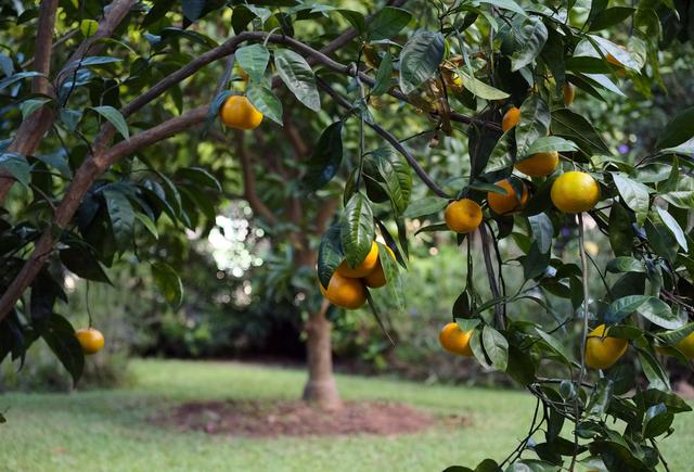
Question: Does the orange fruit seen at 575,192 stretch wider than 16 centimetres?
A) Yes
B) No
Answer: B

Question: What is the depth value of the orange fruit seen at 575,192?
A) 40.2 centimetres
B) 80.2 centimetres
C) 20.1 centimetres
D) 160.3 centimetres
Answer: D

